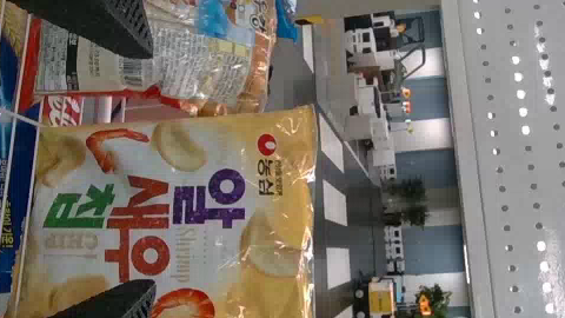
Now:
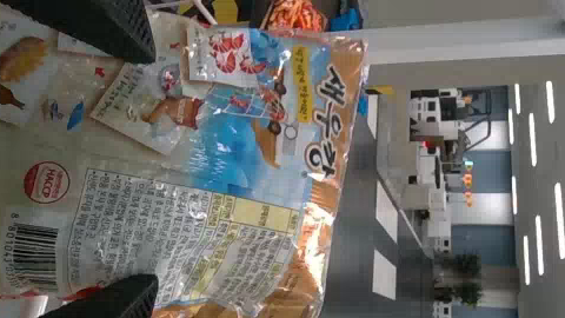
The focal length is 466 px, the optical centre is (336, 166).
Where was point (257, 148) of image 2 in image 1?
[226, 16]
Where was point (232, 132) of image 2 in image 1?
[213, 8]
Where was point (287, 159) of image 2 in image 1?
[241, 21]
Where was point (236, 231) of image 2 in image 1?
[220, 55]
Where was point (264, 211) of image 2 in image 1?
[233, 46]
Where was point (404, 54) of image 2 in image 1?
out of view
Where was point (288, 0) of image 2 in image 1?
out of view
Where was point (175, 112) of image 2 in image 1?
out of view
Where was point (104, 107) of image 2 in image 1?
out of view
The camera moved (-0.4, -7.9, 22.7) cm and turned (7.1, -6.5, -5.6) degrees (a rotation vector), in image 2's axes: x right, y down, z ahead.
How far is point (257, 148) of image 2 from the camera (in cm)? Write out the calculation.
Match in image 1: (226, 16)
Lens distortion: small
With the camera's turn undone = (226, 16) rotated by (-7.1, 6.5, 5.6) degrees = (295, 73)
Parallax in y = 73 - 148 = -75 px
Pixels from centre = 73 - 166 = -93 px
Depth = (focal length × move down - pixels from centre × move ahead) / parallax = (466 × (-7.9) - (-93) × 22.7) / (-75) = (-3681.4 - (-2111.1)) / (-75) = -1570.3 / (-75) = 20.9 cm
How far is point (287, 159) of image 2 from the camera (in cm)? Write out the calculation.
Match in image 1: (241, 21)
Lens distortion: small
With the camera's turn undone = (241, 21) rotated by (-7.1, 6.5, 5.6) degrees = (308, 78)
Parallax in y = 78 - 159 = -81 px
Pixels from centre = 78 - 166 = -88 px
Depth = (focal length × move down - pixels from centre × move ahead) / parallax = (466 × (-7.9) - (-88) × 22.7) / (-81) = (-3681.4 - (-1997.6)) / (-81) = -1683.8 / (-81) = 20.8 cm
